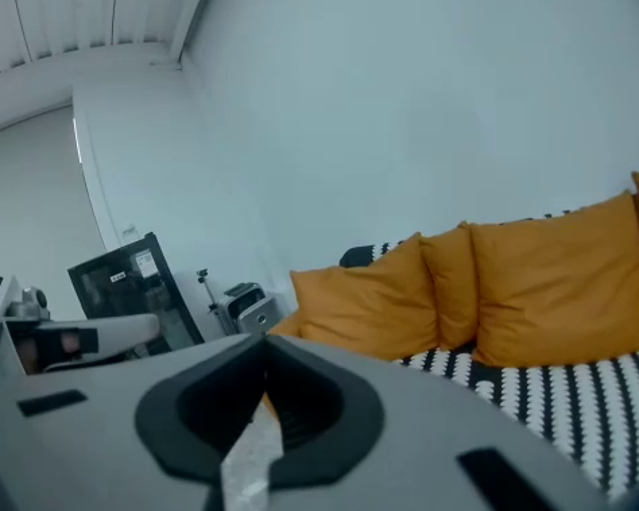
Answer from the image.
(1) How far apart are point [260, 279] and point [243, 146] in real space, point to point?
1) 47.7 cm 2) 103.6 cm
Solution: 2
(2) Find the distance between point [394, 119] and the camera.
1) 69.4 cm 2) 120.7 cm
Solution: 1
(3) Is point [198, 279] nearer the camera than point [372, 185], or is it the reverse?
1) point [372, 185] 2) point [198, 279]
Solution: 1
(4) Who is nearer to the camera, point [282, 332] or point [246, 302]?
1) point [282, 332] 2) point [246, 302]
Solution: 1
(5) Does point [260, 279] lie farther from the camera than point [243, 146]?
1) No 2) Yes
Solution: 2
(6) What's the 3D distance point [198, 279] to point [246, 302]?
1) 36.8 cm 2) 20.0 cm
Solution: 1
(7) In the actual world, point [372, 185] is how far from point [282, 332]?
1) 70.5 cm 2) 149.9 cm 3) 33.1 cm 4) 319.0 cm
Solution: 1
